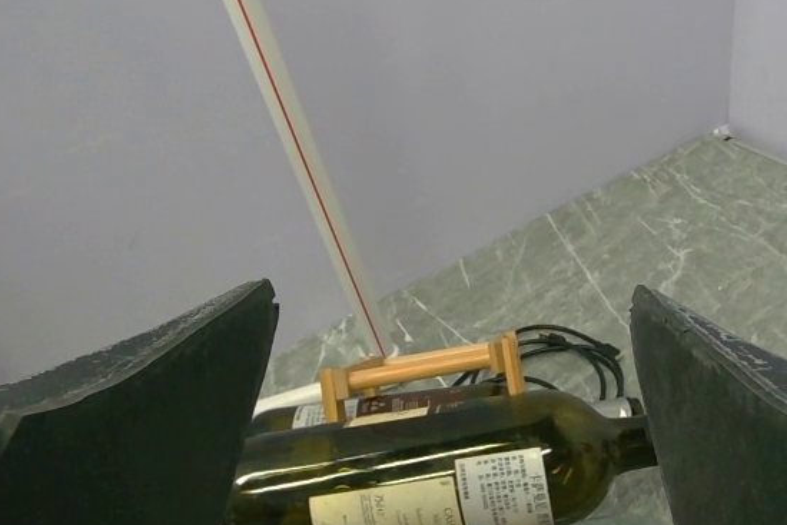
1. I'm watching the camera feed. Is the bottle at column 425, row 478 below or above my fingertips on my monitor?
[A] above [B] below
B
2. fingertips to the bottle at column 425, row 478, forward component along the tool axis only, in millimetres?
19 millimetres
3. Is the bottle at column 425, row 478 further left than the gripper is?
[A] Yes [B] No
A
